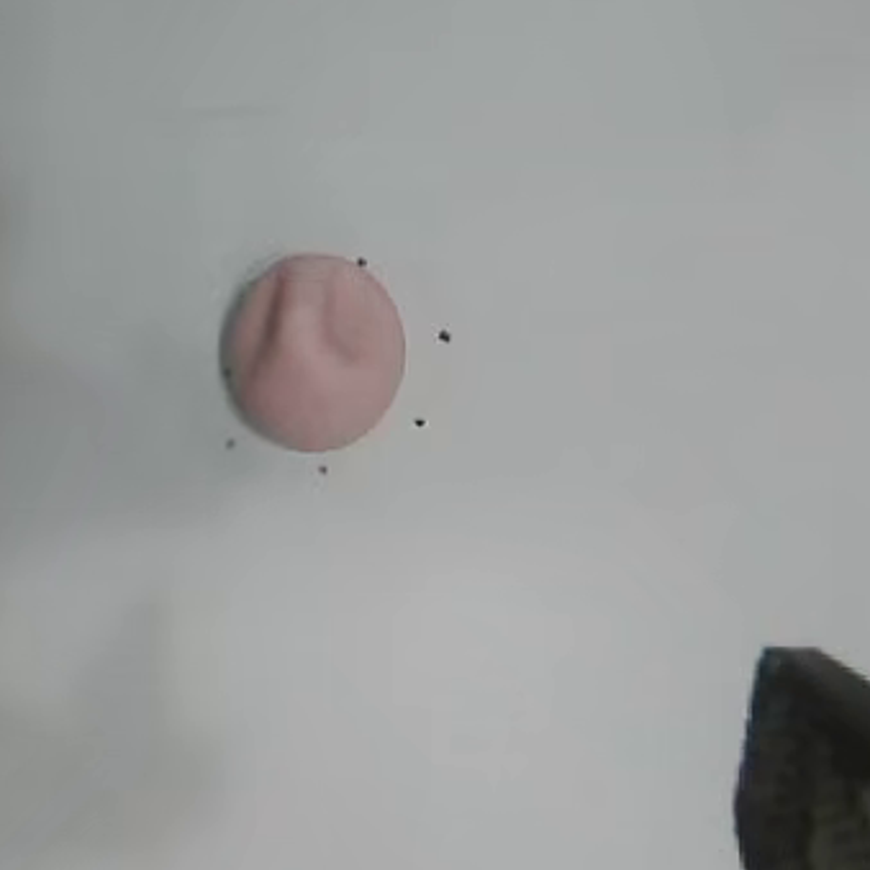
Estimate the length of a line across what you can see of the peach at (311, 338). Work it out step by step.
Physical span: about 6.6 cm
Edge pixels: (311, 255), (311, 452)
Span in the image = 452 - 255 = 197 px
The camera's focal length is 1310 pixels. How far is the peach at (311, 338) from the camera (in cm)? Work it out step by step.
Depth = focal length * physical span / span in the image = 1310 * 6.6 / 197 = 43.9 cm
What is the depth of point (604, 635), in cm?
41.1
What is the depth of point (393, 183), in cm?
49.5
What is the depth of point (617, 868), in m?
0.381
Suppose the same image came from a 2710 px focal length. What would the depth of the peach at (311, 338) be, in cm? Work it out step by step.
Depth = focal length * physical span / span in the image = 2710 * 6.6 / 197 = 90.8 cm
